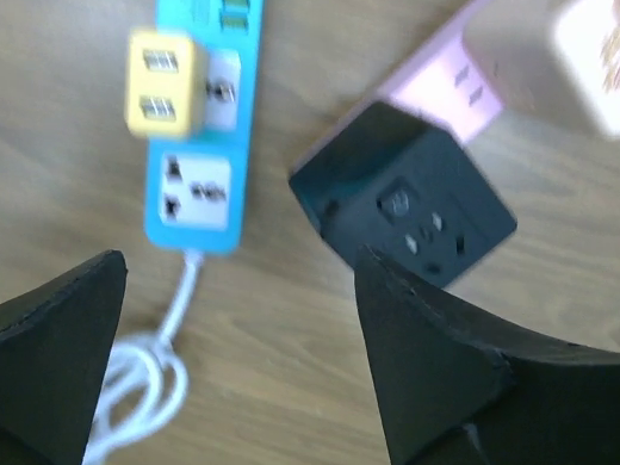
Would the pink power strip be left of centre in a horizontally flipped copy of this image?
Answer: yes
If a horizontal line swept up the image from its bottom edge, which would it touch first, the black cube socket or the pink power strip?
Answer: the black cube socket
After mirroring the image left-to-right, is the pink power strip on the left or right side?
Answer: left
